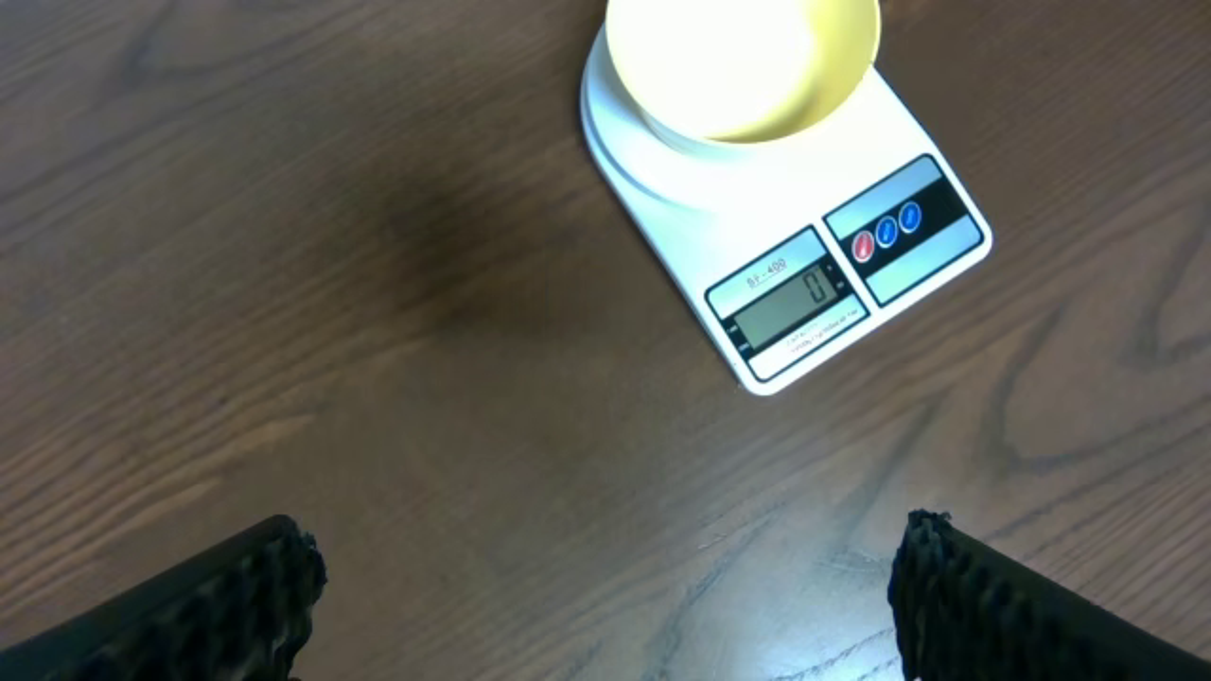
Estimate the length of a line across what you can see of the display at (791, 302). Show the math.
Actual size ≈ 5.1 cm
Edges: (744, 333), (828, 278)
Apparent size = √((828 - 744)² + (333 - 278)²) = 100 px
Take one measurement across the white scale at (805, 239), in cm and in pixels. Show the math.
Actual size ≈ 15.2 cm
Edges: (647, 240), (885, 83)
Apparent size = √((885 - 647)² + (240 - 83)²) = 285 px
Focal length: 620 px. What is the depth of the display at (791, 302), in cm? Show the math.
Distance = focal length · actual size / apparent size = 620 · 5.1 / 100 = 31.6 cm
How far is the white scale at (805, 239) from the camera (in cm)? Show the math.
Distance = focal length · actual size / apparent size = 620 · 15.2 / 285 = 33.1 cm
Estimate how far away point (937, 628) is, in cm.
8.7
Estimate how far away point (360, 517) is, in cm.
31.8
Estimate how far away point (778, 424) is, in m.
0.316
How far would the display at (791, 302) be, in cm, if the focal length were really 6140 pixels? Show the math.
Distance = focal length · actual size / apparent size = 6140 · 5.1 / 100 = 313.1 cm
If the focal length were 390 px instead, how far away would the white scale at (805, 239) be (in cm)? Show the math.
Distance = focal length · actual size / apparent size = 390 · 15.2 / 285 = 20.8 cm
